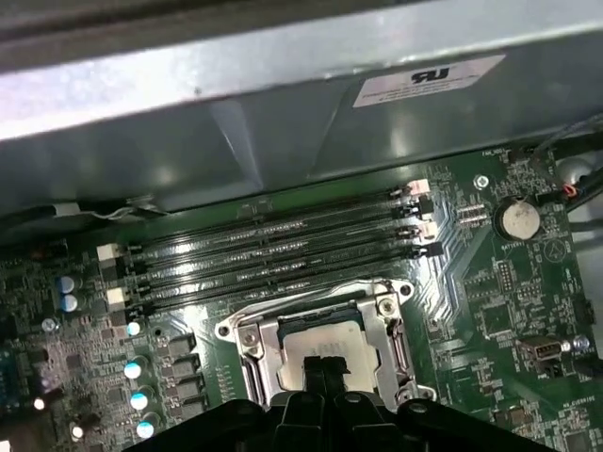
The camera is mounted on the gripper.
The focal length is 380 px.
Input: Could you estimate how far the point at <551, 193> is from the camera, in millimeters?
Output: about 191 millimeters
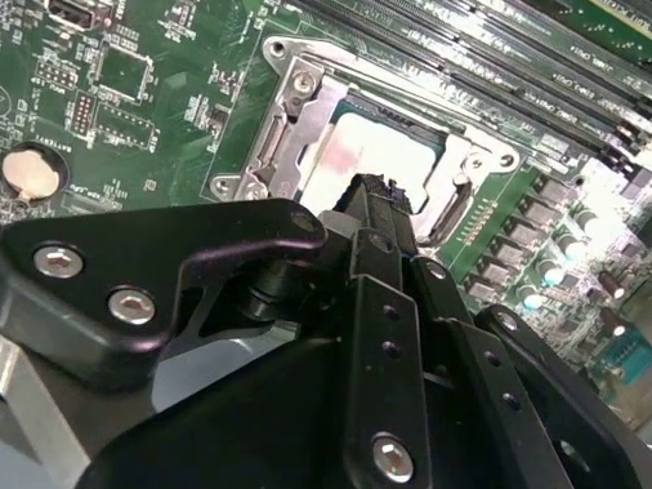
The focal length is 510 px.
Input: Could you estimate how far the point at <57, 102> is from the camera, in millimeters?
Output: about 182 millimeters
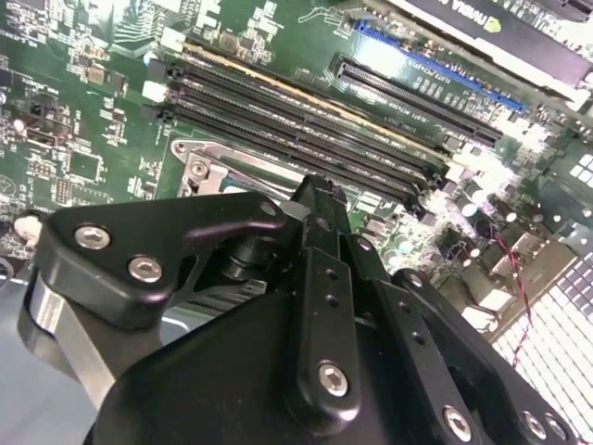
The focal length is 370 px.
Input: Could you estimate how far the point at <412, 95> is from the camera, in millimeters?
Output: about 169 millimeters
